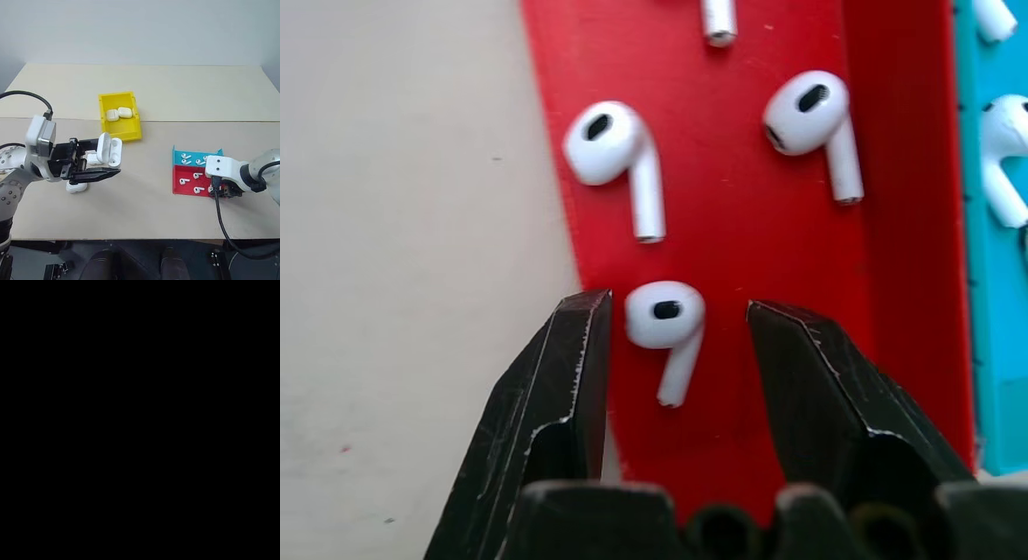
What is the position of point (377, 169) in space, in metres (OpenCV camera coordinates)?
(-0.064, -0.026, 0.109)

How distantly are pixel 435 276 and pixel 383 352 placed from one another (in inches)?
0.89

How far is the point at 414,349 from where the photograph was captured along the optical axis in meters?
0.112

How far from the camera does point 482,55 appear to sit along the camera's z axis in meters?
0.108

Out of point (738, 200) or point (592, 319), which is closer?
point (592, 319)

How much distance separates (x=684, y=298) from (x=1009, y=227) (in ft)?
0.281

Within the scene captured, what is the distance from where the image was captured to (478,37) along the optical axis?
0.107 metres

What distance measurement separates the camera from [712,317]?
112 millimetres

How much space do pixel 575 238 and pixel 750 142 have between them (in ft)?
0.156

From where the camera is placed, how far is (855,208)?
0.115m

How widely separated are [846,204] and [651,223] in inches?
1.93

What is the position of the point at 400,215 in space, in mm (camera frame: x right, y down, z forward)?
(-59, -15, 110)

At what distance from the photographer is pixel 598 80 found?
10.6 cm

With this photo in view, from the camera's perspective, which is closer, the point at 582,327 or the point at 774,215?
the point at 582,327

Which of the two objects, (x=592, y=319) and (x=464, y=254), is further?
(x=464, y=254)

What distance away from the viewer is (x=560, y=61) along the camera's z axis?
106mm

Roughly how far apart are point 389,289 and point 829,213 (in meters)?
0.109

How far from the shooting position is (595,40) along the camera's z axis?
0.105 metres

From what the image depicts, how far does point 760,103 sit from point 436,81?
7.7 centimetres

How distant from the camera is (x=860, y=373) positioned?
6.8 cm

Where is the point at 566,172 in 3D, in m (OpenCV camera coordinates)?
(-0.019, -0.025, 0.107)
